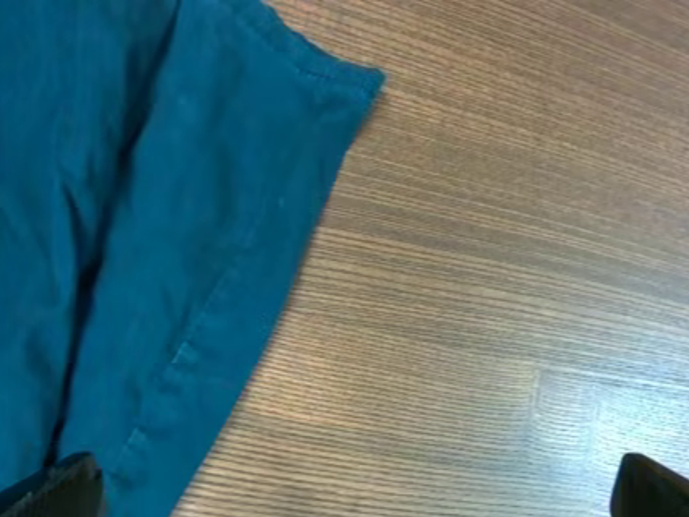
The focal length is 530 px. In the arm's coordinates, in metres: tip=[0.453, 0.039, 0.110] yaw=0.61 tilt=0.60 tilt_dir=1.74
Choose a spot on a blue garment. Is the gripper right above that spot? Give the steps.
Blue garment: at (96, 143)
Going straight down, the gripper lands at: (276, 399)
Offset right in the picture ≈ -0.066 m
Offset up in the picture ≈ 0.091 m
Picture right, in the arm's axes = (cos(yaw), sin(yaw)) = (cos(0.61), sin(0.61)) = (0.820, 0.573)
Picture up, in the arm's axes = (-sin(yaw), cos(yaw)) = (-0.573, 0.820)
Move = offset right × picture right + offset up × picture up = -0.066 × (0.820, 0.573) + 0.091 × (-0.573, 0.820) = (-0.106, 0.037) m
Goal = tip + move = (0.453, 0.039) + (-0.106, 0.037) = (0.347, 0.076) m
Distance to move = √((-0.106)² + 0.037²) = 0.112 m
Lined up (within 0.02 m)? 0.112 ≥ 0.02, so no
